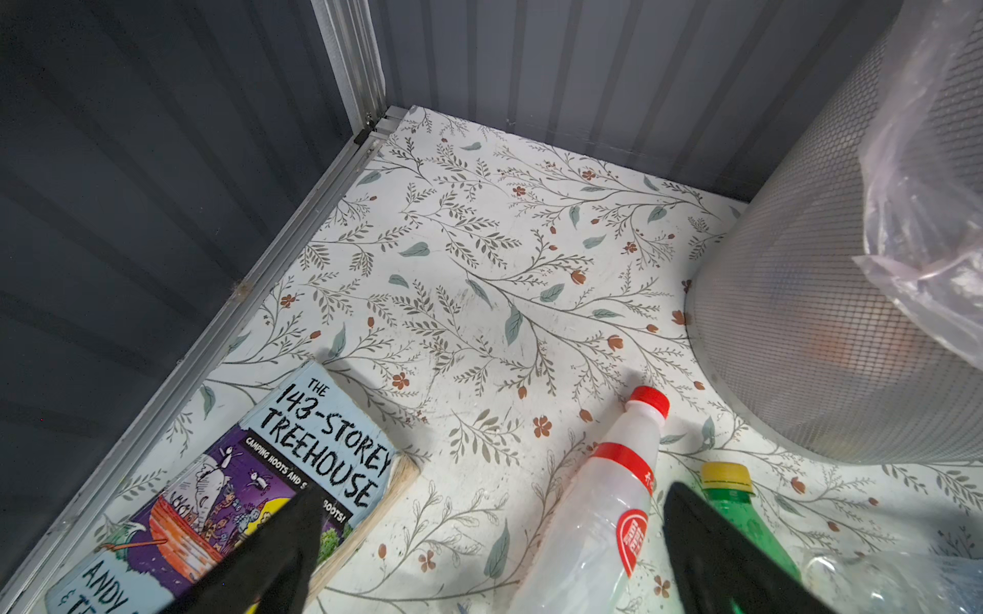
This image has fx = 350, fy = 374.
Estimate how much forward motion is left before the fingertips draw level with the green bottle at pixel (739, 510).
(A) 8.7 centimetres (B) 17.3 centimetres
A
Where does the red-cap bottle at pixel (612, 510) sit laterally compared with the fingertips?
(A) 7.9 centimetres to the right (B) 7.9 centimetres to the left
A
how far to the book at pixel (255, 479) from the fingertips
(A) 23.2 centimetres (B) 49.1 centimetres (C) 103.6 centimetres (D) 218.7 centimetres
A
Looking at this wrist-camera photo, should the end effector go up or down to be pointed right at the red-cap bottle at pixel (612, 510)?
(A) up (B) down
B
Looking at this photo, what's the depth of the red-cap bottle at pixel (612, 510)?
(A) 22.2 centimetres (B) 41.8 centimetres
A
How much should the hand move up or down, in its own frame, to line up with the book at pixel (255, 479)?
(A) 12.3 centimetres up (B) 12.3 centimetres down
B
